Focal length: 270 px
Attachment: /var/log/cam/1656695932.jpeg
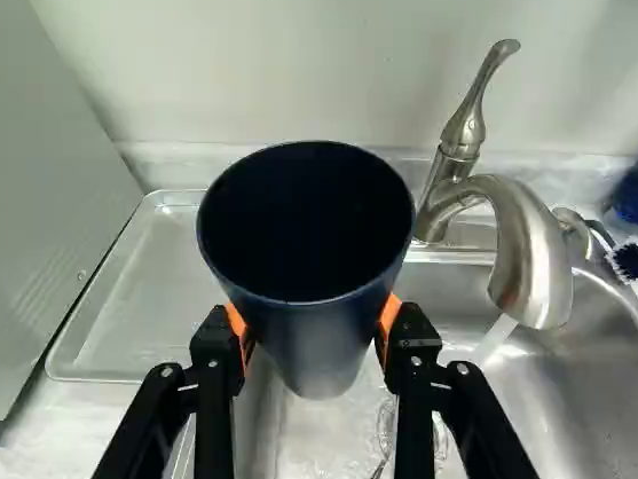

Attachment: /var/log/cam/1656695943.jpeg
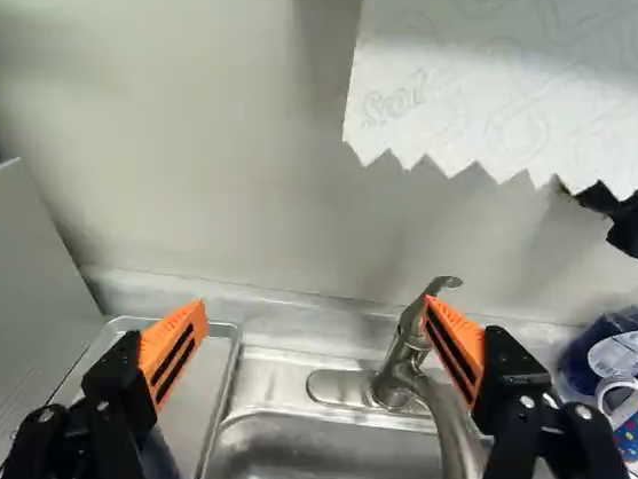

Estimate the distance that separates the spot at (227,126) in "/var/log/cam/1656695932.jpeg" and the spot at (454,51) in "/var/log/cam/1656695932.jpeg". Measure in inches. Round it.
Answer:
13 inches
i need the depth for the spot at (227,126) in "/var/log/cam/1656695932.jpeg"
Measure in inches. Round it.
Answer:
17 inches
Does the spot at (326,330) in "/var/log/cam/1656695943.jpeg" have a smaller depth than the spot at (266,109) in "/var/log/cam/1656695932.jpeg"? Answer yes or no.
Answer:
no
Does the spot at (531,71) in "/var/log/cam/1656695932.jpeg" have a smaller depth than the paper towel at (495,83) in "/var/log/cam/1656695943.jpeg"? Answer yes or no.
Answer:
no
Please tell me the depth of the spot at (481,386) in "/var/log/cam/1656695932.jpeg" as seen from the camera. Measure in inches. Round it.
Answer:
4 inches
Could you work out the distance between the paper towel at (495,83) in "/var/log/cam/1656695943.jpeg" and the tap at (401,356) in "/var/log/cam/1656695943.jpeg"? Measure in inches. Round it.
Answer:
13 inches
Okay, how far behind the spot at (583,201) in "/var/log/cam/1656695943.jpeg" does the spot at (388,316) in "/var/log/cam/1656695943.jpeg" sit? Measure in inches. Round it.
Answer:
5 inches
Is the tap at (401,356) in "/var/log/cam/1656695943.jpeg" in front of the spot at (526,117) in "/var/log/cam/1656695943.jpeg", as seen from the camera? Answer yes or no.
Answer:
no
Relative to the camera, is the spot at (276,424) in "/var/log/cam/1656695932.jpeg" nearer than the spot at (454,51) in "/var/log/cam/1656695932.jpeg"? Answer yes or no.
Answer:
no
